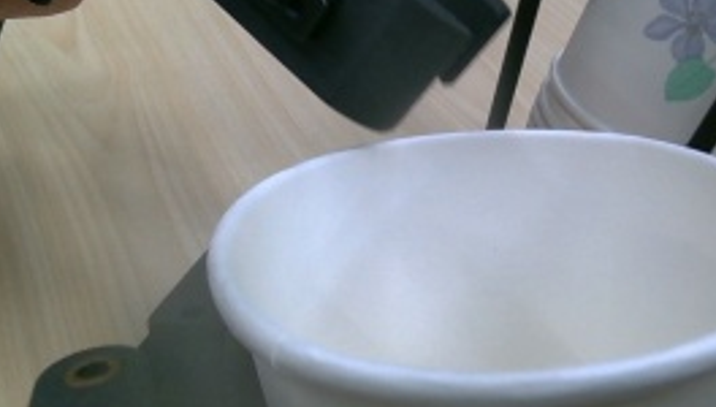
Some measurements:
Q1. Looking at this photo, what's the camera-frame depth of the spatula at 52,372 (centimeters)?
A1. Not in this picture

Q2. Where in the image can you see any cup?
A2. 513,337

